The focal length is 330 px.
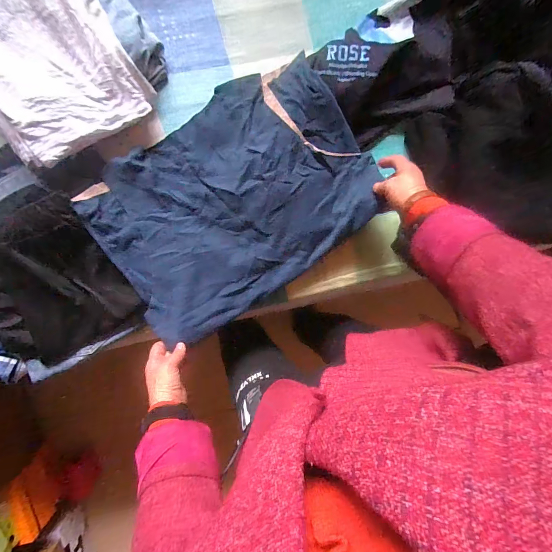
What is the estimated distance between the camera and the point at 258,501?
0.473 feet

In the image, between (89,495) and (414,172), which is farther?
(89,495)

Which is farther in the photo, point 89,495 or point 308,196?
point 89,495

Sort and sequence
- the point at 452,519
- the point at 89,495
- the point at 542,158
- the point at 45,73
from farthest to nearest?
1. the point at 89,495
2. the point at 542,158
3. the point at 45,73
4. the point at 452,519

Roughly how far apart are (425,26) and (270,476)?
27.81 inches

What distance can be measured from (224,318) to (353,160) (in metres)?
0.368

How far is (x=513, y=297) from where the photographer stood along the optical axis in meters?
0.297

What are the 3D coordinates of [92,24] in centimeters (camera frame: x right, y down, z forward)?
(-26.9, -36.9, 47.9)

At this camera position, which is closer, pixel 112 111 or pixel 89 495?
pixel 112 111

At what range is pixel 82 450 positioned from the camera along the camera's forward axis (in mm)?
1222

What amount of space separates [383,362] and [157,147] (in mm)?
502

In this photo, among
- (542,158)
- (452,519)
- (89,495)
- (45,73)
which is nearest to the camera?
(452,519)

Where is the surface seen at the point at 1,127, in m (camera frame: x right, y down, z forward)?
(-0.404, -0.219, 0.480)

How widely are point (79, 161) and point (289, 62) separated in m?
0.394

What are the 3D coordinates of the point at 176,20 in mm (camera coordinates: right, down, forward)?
(-168, -431, 551)

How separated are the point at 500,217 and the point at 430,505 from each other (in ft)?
2.077

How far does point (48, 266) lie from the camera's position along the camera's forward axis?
0.542m

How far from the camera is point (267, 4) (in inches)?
22.20

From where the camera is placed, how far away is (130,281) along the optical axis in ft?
1.817

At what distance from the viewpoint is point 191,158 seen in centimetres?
57.3

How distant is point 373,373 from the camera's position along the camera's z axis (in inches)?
12.40

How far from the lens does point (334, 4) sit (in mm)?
569

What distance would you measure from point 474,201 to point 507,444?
596 mm
